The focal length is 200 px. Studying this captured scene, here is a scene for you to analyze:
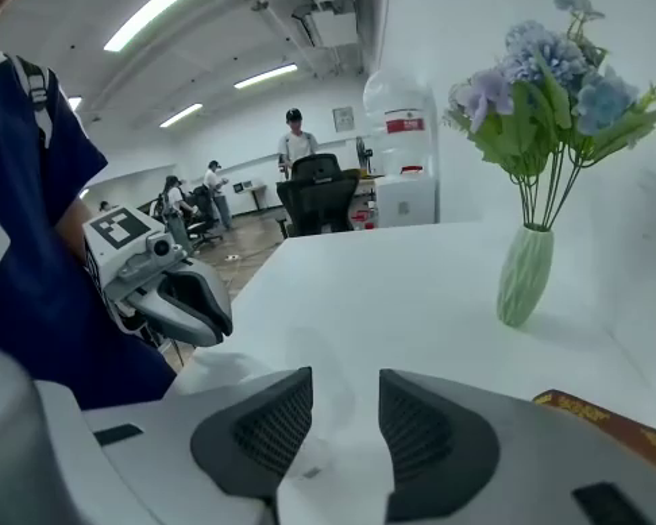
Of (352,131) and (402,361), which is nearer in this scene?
(402,361)

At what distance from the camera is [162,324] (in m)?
0.15

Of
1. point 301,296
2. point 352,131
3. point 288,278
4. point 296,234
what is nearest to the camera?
point 301,296

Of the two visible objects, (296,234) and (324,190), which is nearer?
(324,190)

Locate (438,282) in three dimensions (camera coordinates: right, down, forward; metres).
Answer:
(0.188, 0.034, 0.321)

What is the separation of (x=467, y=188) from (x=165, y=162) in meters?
7.59

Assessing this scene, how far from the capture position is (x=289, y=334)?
284mm

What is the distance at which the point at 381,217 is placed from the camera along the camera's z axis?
3.427 ft

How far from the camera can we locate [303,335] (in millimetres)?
277

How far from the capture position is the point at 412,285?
32.9 centimetres

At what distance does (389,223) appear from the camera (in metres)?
1.05

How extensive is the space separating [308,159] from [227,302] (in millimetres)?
1288

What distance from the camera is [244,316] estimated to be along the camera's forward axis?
34.1 centimetres

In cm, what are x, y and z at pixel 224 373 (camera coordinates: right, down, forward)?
(-13.8, 14.5, 23.6)

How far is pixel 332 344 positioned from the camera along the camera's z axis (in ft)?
0.83

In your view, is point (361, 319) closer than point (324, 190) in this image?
Yes

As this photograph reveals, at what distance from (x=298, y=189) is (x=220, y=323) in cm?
119.4

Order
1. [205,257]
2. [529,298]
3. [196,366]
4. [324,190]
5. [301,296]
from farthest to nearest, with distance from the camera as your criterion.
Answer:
[205,257] → [324,190] → [301,296] → [196,366] → [529,298]

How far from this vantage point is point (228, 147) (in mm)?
5287

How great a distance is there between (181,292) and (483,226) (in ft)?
2.27

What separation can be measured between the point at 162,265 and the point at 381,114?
3.582ft

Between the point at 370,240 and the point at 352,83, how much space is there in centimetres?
594.5

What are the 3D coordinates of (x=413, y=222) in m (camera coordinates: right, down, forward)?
(0.453, -0.218, 1.020)
